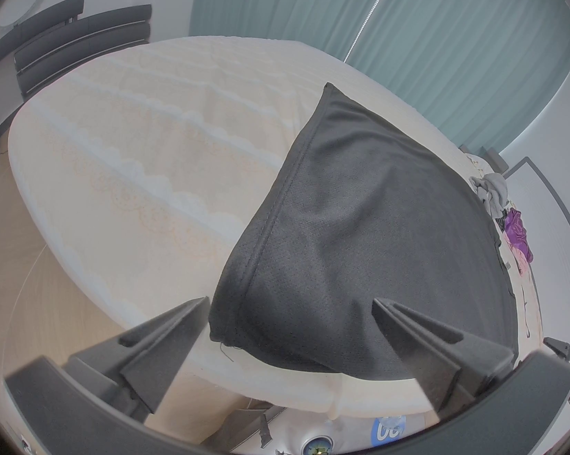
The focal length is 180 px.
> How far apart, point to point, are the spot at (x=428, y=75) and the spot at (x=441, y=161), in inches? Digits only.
53.1
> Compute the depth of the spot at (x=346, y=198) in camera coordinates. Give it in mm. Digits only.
153
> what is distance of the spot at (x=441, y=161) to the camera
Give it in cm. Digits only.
33.5
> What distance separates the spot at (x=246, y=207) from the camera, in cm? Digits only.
12.3
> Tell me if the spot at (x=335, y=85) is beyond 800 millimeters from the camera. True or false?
false
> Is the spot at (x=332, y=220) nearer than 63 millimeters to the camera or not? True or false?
false
